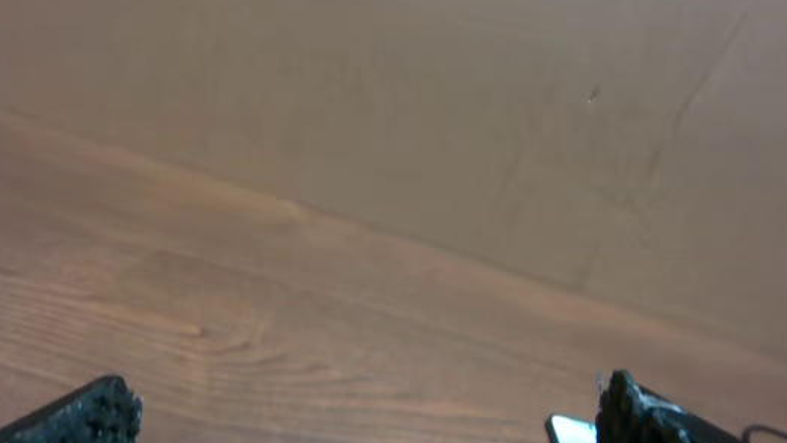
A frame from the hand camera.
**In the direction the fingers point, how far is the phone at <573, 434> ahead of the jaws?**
~21.3 centimetres

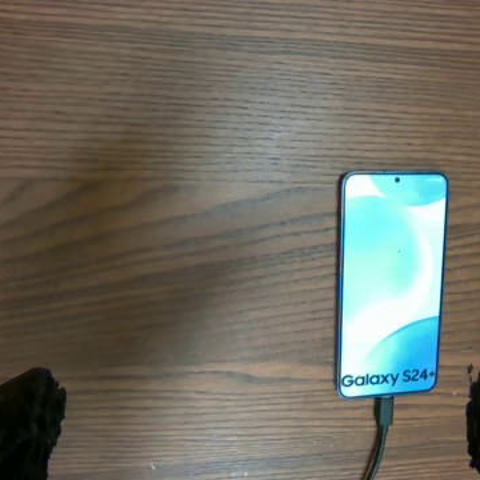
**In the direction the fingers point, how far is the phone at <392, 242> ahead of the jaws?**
~19.1 centimetres

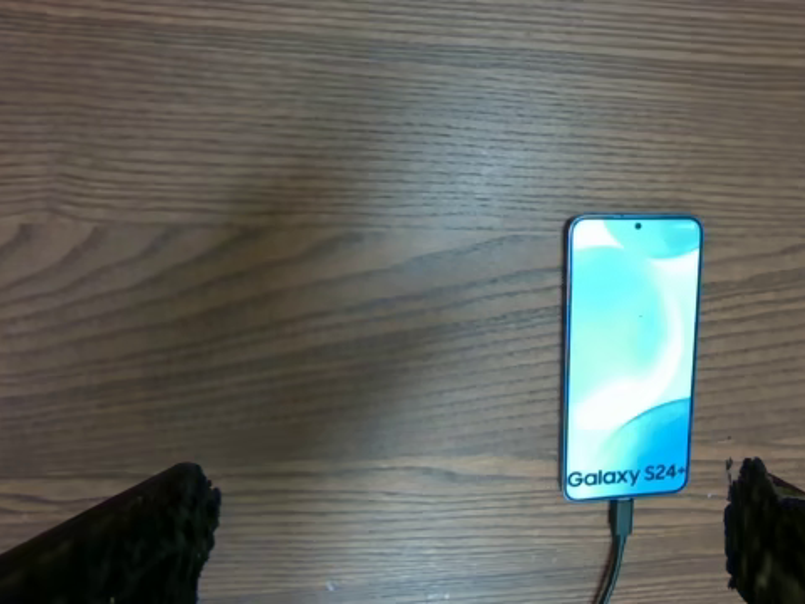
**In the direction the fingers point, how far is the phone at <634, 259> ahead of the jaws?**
~19.8 centimetres

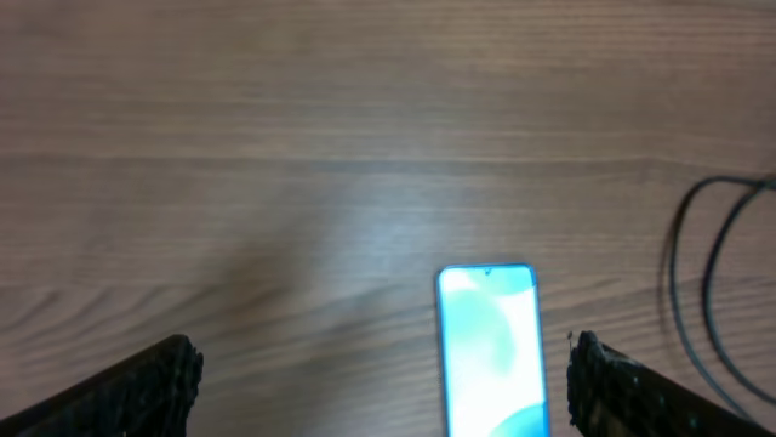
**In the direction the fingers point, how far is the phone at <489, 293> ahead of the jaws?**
~16.5 centimetres

